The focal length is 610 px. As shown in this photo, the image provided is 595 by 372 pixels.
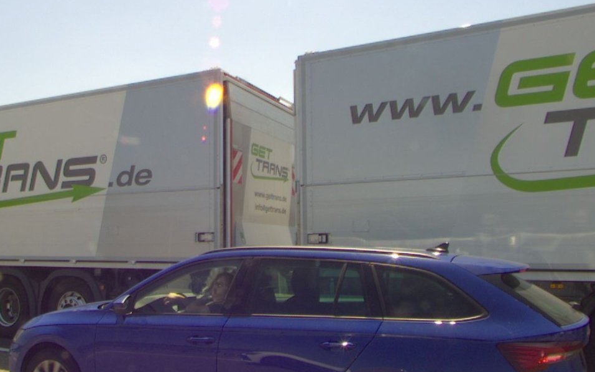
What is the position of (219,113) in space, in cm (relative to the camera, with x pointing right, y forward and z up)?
(-101, 785, 89)

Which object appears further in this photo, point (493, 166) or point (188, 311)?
point (493, 166)

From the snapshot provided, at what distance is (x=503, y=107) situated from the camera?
6.61 metres

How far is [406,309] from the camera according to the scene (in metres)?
3.95

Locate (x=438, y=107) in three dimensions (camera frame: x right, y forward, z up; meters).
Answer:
(1.41, 6.84, 0.77)

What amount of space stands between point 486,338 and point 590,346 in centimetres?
62

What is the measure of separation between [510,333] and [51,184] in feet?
23.5

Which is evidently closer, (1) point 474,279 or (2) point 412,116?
(1) point 474,279

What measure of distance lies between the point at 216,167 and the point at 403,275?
4354 mm

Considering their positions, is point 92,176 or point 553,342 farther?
point 92,176

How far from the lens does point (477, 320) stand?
366cm

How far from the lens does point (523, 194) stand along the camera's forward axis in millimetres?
6489

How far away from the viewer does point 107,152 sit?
8.47m

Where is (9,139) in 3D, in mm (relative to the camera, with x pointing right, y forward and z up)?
(-4638, 9290, 758)

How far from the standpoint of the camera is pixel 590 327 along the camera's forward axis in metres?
3.80

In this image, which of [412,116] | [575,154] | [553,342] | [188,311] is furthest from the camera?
[412,116]

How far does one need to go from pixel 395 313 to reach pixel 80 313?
97.5 inches

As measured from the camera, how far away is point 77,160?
8661 mm

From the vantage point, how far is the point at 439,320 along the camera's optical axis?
3760mm

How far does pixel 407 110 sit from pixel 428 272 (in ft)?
10.9

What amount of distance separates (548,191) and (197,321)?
12.7ft

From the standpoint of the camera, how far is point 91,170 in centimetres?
852

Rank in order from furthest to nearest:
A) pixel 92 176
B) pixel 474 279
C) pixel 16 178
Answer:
pixel 16 178
pixel 92 176
pixel 474 279
